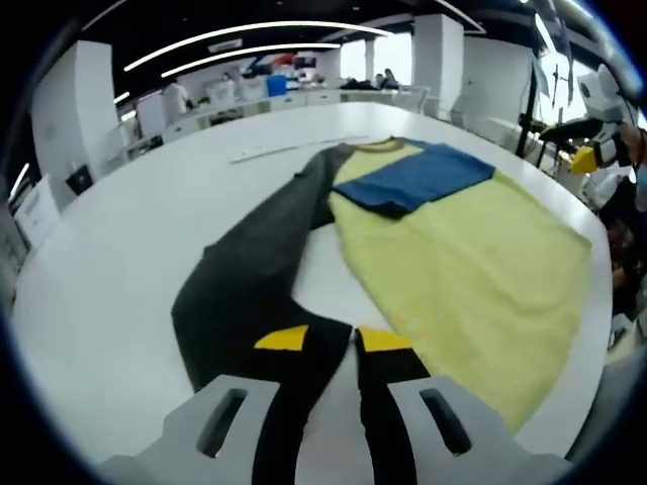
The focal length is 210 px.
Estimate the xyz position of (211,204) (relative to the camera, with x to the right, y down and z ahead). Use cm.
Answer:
(-14.8, -4.2, 23.6)

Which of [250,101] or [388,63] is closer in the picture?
[250,101]

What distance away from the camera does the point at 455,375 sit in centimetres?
9.0

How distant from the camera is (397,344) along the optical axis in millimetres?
87

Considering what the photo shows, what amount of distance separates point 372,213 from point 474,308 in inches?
4.89

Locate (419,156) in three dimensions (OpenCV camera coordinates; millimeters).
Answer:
(147, -139, 322)

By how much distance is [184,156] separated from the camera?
435 mm

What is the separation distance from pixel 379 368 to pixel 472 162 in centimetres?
37.9

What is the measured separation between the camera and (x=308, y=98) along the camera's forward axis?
6.309ft

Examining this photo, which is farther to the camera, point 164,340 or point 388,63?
point 388,63

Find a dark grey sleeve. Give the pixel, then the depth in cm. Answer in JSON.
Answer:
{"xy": [253, 273], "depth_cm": 13.6}

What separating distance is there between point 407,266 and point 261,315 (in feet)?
0.35

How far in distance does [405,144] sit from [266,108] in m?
2.21

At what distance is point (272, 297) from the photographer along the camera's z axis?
12.8 centimetres

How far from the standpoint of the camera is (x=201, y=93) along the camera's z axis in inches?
163.95

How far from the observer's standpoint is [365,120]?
1.825 ft

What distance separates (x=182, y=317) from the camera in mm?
106
